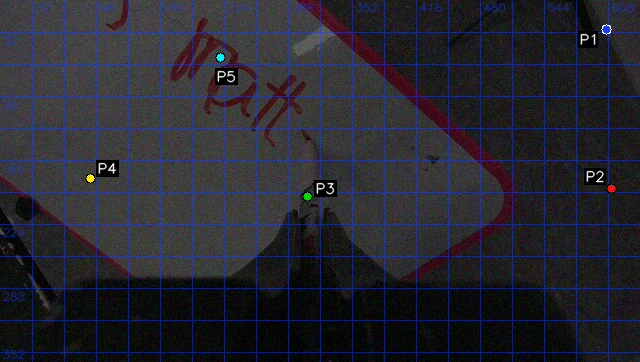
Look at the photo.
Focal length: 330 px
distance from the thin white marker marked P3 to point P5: 9.1 centimetres.
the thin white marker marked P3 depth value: 15.0 centimetres.
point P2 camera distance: 40.7 centimetres.
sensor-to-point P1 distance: 40.8 centimetres.
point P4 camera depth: 25.7 centimetres.
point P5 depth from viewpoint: 17.4 centimetres.
